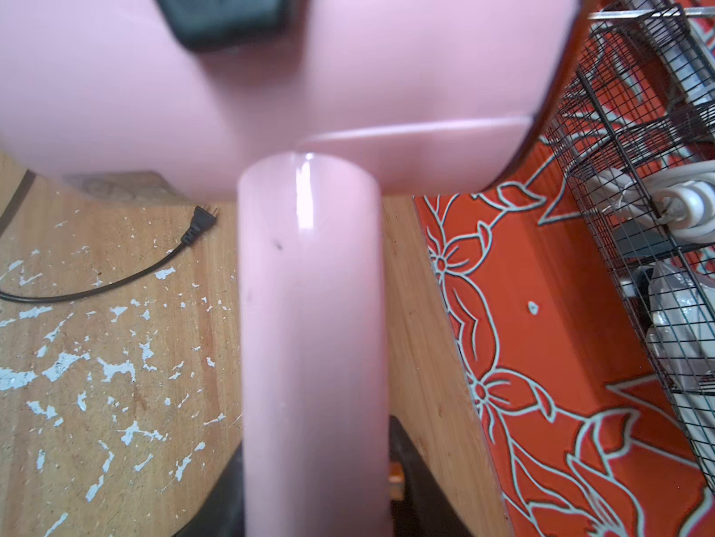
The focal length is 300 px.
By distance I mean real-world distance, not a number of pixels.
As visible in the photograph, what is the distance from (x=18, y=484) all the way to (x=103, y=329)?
114 mm

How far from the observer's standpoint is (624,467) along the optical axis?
453mm

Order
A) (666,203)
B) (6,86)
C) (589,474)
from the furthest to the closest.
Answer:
(589,474), (666,203), (6,86)

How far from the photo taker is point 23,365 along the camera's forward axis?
0.710 feet

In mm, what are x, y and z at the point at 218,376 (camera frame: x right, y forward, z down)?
(-150, 308, 107)

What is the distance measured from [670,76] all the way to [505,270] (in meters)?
0.30

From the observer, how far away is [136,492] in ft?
0.79

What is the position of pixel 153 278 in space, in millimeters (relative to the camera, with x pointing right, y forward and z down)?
(-217, 295, 10)

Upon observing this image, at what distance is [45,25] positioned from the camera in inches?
1.72

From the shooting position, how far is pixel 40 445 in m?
0.21

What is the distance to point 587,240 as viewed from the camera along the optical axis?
0.47 meters

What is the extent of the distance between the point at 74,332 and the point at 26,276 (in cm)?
6.0

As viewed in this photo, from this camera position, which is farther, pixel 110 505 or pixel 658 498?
pixel 658 498

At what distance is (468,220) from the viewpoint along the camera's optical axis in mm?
604

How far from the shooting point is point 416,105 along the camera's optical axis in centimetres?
5.6

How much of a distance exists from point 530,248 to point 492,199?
0.10 m

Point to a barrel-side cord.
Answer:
(67, 296)

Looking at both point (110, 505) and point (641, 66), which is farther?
point (641, 66)
